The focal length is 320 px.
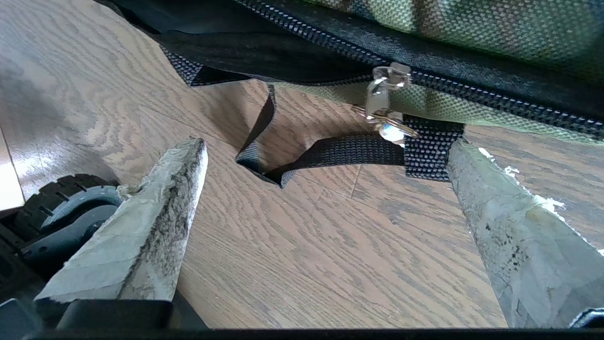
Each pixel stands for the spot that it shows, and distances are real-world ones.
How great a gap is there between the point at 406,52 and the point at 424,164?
0.066 metres

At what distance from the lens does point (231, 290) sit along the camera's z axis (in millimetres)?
473

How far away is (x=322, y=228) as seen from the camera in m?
0.337

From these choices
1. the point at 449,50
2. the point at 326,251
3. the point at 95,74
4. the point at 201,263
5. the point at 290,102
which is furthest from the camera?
the point at 201,263

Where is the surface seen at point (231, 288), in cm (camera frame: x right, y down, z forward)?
(-10.5, 17.5, 46.9)

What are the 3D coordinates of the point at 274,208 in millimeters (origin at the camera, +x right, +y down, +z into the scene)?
(-31, 43, 358)

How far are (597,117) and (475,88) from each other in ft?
0.087

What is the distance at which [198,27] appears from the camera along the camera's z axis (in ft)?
0.403

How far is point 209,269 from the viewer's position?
0.478 meters

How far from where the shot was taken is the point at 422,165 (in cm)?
14.1

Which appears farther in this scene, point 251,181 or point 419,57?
point 251,181

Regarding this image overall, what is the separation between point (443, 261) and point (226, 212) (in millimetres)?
253

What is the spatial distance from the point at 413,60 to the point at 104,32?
0.415 m

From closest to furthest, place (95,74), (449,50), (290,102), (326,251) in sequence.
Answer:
(449,50) → (290,102) → (326,251) → (95,74)

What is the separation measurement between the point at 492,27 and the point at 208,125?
0.316m

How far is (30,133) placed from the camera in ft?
1.944

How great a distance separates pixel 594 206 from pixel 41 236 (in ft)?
1.829

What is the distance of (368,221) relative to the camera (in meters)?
0.306

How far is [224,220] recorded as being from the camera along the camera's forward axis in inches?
16.17

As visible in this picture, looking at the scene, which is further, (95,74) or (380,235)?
(95,74)

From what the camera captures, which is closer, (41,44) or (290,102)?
(290,102)

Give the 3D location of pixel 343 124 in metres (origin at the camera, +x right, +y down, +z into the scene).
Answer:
(0.036, -0.039, 0.277)

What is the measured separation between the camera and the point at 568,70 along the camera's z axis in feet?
0.247
